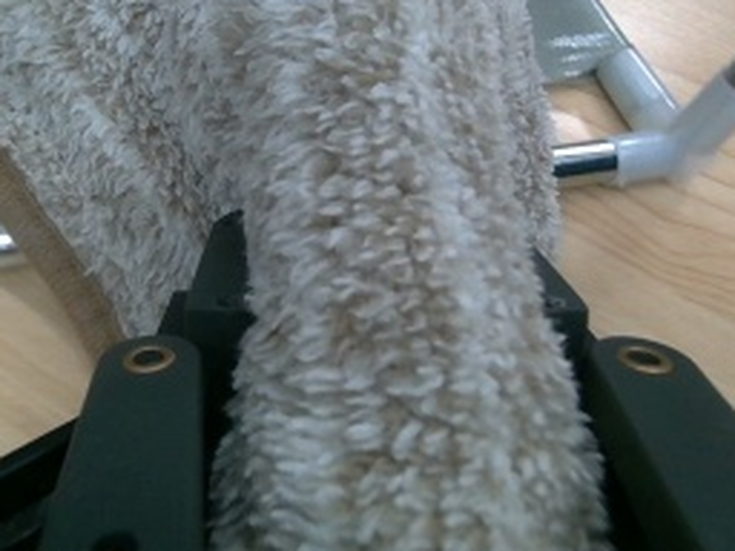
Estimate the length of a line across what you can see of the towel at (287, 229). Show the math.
Physical span: about 8.2 cm
Edges: (44, 267), (555, 189)
Span in the image = sqrt((555 - 44)^2 + (267 - 189)^2) = 517 px
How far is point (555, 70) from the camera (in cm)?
16.6
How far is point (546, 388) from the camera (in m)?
0.067
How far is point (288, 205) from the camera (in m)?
0.076
